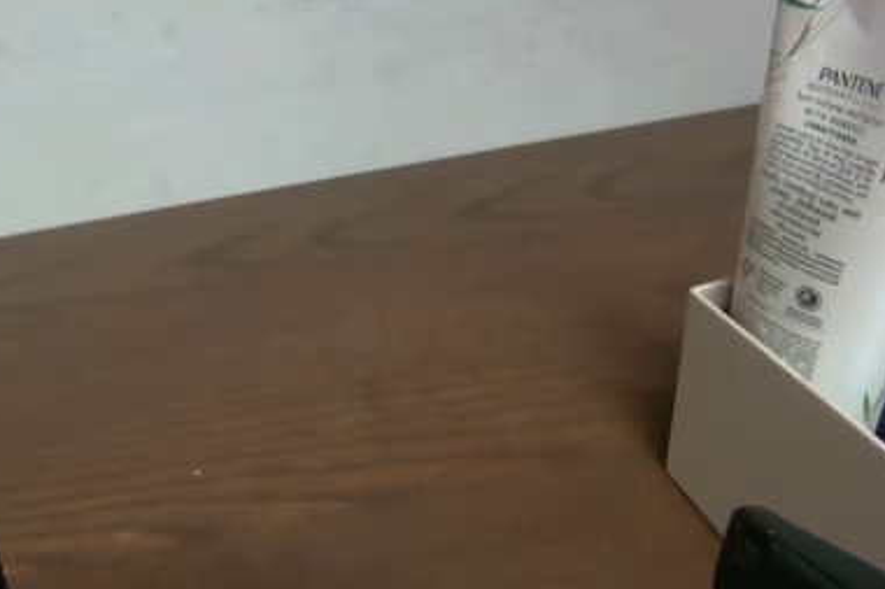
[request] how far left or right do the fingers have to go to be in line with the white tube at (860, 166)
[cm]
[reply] Approximately 14.1cm to the right.
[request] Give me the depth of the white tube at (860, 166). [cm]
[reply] Close to 20.6cm.
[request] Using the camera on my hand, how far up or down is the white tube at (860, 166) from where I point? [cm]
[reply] A correction of 1.0cm up.
